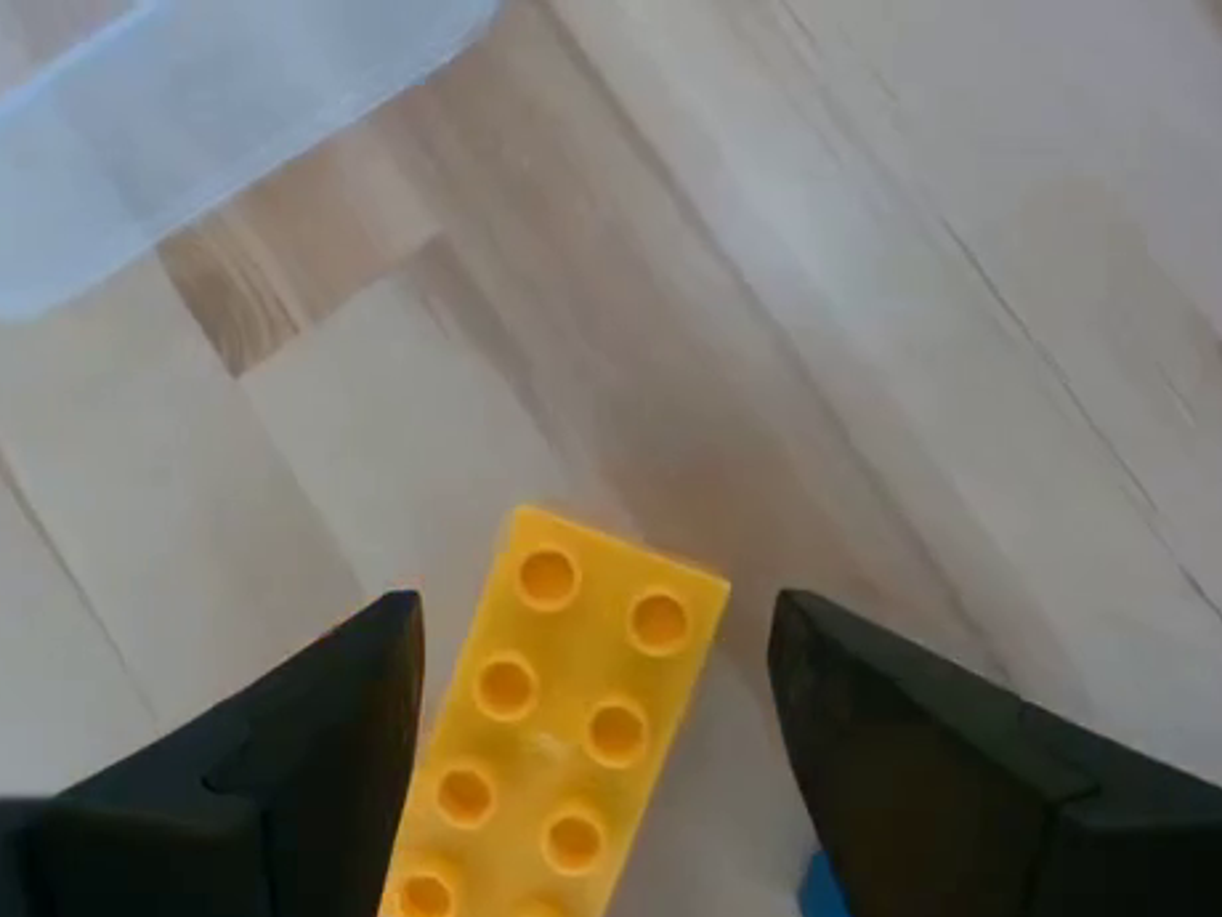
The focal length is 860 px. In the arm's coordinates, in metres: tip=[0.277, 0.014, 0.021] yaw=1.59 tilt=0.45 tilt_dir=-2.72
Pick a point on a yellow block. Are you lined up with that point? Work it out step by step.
Yellow block: at (551, 745)
Where the gripper would land: (611, 618)
Error right in the picture: about -0.007 m
Error up in the picture: about -0.017 m
Picture right, in the arm's axes = (cos(yaw), sin(yaw)) = (cos(1.59), sin(1.59)) = (-0.019, 1.000)
Picture up, in the arm's axes = (-sin(yaw), cos(yaw)) = (-1.000, -0.019)
Move = error right * picture right + error up * picture up = -0.007 * (-0.019, 1.000) + (-0.017) * (-1.000, -0.019) = (0.017, -0.007) m
New position = tip + move = (0.277, 0.014) + (0.017, -0.007) = (0.294, 0.007) m
Length of the move = sqrt(0.017^2 + (-0.007)^2) = 0.018 m
Lined up (within 0.02 m)? 0.018 < 0.02, so yes
